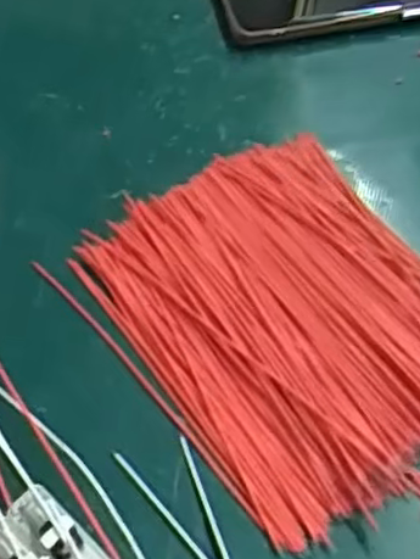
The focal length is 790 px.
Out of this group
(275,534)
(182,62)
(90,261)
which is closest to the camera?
(275,534)

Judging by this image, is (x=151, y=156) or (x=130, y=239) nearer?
(x=130, y=239)

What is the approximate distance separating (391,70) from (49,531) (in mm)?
280

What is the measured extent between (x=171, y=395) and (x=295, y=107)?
0.556 ft

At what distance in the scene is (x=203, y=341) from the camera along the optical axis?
0.31 meters

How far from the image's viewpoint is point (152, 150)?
1.250ft

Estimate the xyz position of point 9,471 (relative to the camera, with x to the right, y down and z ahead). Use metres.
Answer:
(-0.071, 0.067, 0.281)

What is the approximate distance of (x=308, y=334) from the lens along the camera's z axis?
0.990 ft

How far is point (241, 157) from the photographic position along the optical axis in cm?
35.8

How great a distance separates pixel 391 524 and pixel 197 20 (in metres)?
0.29

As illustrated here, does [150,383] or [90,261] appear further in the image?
[90,261]

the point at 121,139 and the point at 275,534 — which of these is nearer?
the point at 275,534

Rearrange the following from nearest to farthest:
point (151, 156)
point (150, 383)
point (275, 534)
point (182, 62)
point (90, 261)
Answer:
point (275, 534)
point (150, 383)
point (90, 261)
point (151, 156)
point (182, 62)

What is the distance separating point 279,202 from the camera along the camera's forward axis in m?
0.34

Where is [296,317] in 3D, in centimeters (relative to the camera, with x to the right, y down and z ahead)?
(3.2, 1.4, 30.6)

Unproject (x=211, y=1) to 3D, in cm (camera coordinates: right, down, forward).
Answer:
(0.1, -16.4, 45.5)

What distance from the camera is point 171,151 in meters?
0.38

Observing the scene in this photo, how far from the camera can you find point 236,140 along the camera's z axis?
38.3 centimetres

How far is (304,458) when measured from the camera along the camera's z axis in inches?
11.04

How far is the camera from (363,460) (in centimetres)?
27.4

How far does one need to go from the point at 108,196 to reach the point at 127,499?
14.3 centimetres

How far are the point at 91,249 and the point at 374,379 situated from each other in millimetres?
127

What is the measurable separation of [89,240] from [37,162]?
6.6 cm
